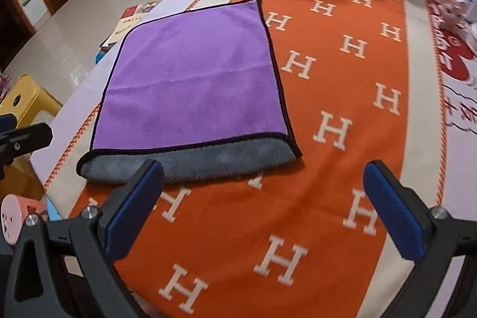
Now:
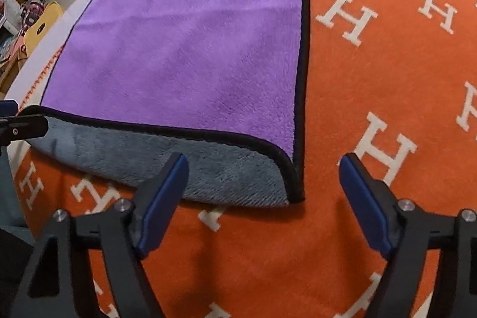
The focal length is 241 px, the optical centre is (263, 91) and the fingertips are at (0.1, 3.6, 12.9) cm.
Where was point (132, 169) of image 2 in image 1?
[201, 168]
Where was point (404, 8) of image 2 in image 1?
[331, 51]
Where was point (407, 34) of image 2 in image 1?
[335, 65]
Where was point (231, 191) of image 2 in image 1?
[265, 160]
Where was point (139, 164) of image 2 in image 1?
[206, 164]
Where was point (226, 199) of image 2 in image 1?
[264, 164]
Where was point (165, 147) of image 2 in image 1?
[219, 151]
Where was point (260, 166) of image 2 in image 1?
[277, 144]
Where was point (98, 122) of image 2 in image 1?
[165, 149]
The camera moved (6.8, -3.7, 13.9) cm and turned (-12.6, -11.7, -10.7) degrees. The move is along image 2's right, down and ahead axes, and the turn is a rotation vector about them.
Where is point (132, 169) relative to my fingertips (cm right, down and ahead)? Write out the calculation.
Same point in image 1: (201, 168)
Lens distortion: too large to triangulate
Depth by eye ≈ 14.8 cm
Right of the camera ≈ -9.5 cm
Down from the camera ≈ 5.6 cm
From the fingertips = (right, down, depth) - fingertips = (-9.5, 5.6, 14.8) - (0.1, 3.6, 12.9) = (-9.6, 2.0, 1.9) cm
Between the fingers? no
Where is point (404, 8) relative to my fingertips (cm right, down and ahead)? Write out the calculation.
Same point in image 1: (331, 51)
Lens distortion: too large to triangulate
Depth by eye ≈ 19.8 cm
Right of the camera ≈ 13.8 cm
Down from the camera ≈ -8.2 cm
From the fingertips = (right, down, depth) - fingertips = (13.8, -8.2, 19.8) - (0.1, 3.6, 12.9) = (13.7, -11.8, 6.9) cm
Between the fingers? no
